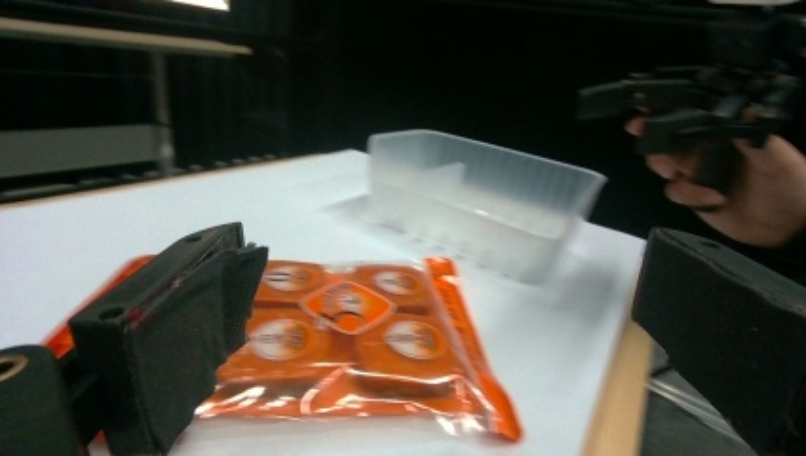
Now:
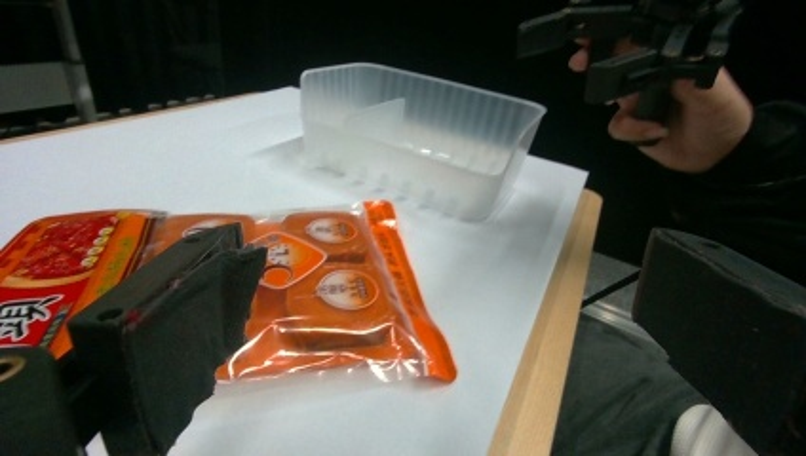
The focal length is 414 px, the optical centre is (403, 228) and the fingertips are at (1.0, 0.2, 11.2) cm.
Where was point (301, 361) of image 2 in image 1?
[370, 407]
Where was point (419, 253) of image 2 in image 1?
[480, 310]
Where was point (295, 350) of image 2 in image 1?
[364, 395]
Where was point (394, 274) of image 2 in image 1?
[457, 328]
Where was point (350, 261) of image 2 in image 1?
[415, 312]
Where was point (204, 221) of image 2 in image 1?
[279, 267]
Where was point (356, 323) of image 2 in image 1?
[422, 373]
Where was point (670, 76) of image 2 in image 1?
[722, 136]
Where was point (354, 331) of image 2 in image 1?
[421, 380]
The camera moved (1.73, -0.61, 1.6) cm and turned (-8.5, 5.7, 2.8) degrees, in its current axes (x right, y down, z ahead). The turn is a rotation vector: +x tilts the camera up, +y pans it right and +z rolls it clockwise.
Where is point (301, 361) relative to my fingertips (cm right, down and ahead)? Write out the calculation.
Same point in image 1: (370, 407)
Lens distortion: small
With the camera's turn undone = (370, 407) rotated by (8.5, -5.7, -2.8) degrees = (338, 342)
Shift in x = 338 - 301 = 37 px
Pixels from centre = 338 - 403 = -65 px
Depth = (focal length * move right - pixels from centre * move ahead) / shift = (414 * 1.73 - (-65) * 1.6) / 37 = (716.22 - (-104)) / 37 = 820.22 / 37 = 22.2 cm
Right of the camera = (x - centre x) * depth / focal length = (301 - 403) * 22.2 / 414 = -5.5 cm
Down from the camera = (y - centre y) * depth / focal length = (361 - 228) * 22.2 / 414 = 7.1 cm
Offset = (right, down, depth) - fingertips = (-5.5, 7.1, 22.2) - (1.0, 0.2, 11.2) = (-6.5, 6.9, 11.0) cm
Between the fingers? no
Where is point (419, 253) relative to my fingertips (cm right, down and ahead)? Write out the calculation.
Same point in image 1: (480, 310)
Lens distortion: small, but there's too little parallax to triangulate reliably
Depth ≈ 33.6 cm
Right of the camera = (x - centre x) * depth / focal length = (419 - 403) * 33.6 / 414 = 1.3 cm
Down from the camera = (y - centre y) * depth / focal length = (253 - 228) * 33.6 / 414 = 2.0 cm
Offset = (right, down, depth) - fingertips = (1.3, 2.0, 33.6) - (1.0, 0.2, 11.2) = (0.3, 1.8, 22.4) cm
Between the fingers? no
